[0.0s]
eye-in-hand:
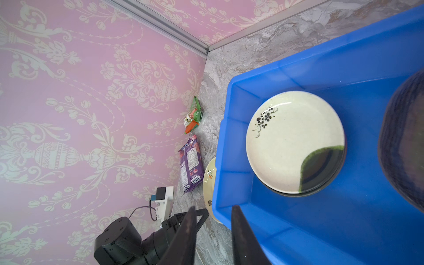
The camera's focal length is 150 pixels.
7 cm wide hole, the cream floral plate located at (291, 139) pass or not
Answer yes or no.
no
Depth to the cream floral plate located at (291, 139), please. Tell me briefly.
Looks like 25.0 cm.
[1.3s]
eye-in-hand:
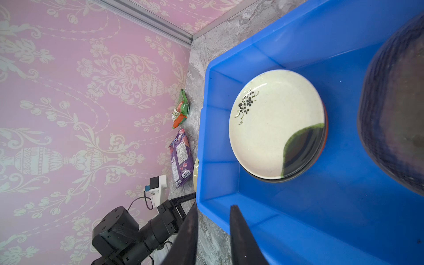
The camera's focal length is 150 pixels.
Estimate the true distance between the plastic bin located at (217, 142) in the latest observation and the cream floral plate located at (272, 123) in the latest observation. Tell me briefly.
10.2 cm
